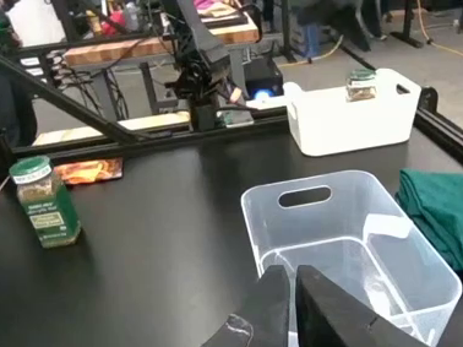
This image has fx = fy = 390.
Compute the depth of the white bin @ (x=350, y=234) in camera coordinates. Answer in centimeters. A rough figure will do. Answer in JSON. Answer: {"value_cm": 48}
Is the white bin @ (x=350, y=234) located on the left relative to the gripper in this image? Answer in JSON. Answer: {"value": false}
